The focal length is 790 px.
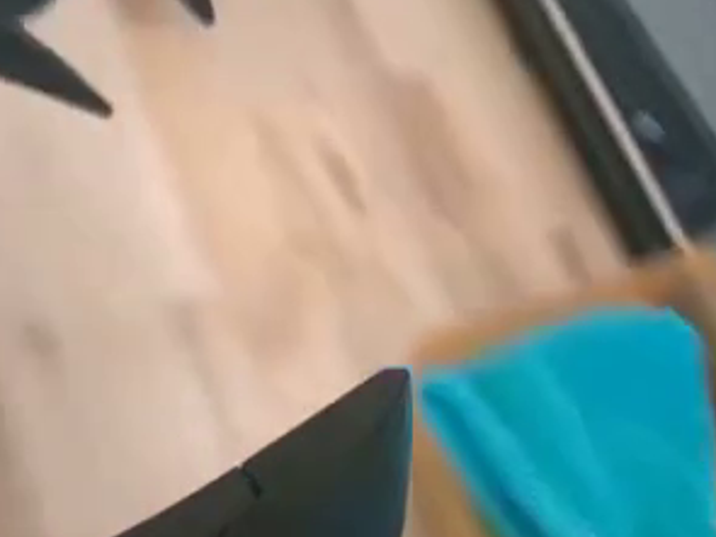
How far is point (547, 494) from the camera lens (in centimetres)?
29.2

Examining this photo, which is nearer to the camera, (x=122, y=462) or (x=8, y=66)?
(x=8, y=66)

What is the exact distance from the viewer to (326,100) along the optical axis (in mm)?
435

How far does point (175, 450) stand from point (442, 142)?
0.215m

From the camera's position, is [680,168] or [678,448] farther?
[680,168]

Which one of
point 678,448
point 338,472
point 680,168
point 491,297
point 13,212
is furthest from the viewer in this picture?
point 680,168

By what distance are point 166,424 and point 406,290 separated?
0.128 m

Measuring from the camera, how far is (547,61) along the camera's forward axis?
1.541ft

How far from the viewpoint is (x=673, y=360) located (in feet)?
1.166

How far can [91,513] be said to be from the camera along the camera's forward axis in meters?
0.331

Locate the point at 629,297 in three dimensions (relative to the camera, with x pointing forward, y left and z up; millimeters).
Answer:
(365, -132, -14)

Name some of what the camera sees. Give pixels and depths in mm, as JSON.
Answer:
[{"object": "teal towel", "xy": [600, 482], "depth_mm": 308}]

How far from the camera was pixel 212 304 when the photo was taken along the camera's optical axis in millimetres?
376

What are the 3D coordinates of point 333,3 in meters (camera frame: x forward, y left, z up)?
(0.463, 0.012, 0.154)

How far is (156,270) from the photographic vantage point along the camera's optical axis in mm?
376

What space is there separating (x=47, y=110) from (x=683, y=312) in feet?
1.061

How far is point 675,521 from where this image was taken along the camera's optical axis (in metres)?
0.312

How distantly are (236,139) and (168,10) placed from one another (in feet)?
0.274
